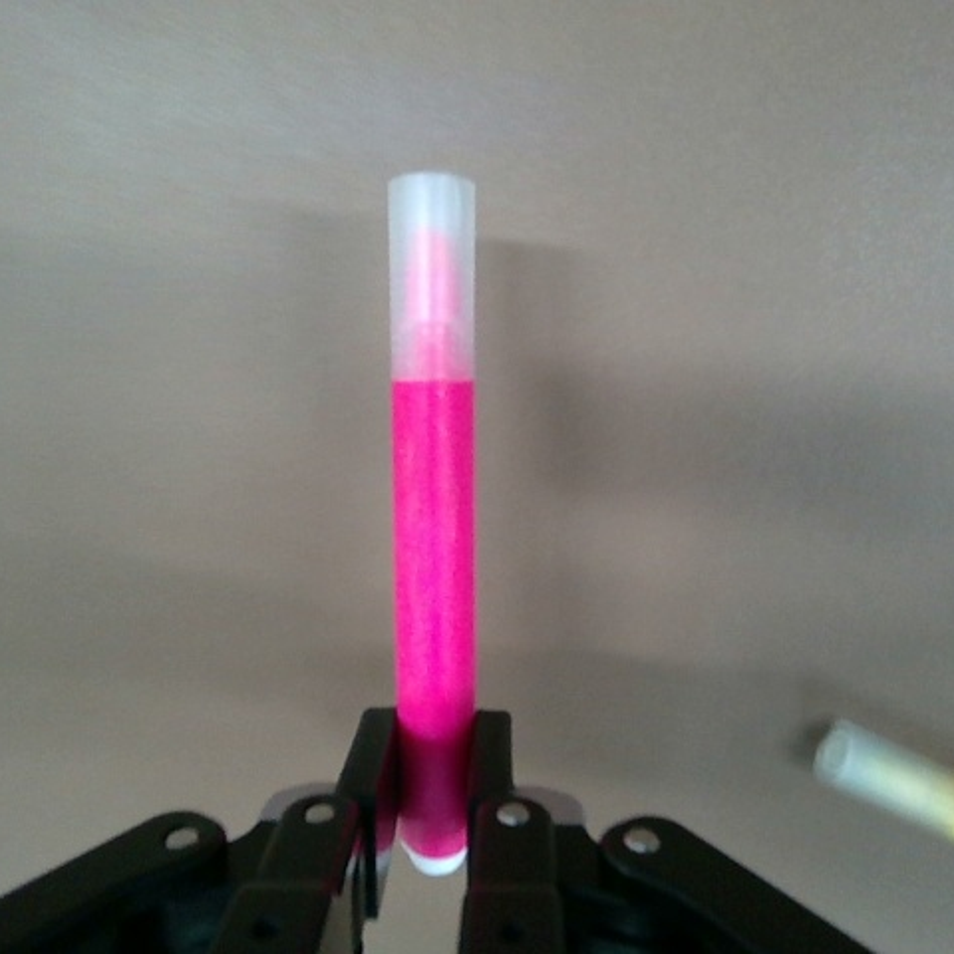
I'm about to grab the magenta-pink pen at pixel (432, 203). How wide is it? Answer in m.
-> 0.014 m
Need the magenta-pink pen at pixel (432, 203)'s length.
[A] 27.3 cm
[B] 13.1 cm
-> B
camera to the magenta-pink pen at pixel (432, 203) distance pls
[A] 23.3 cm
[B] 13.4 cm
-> B
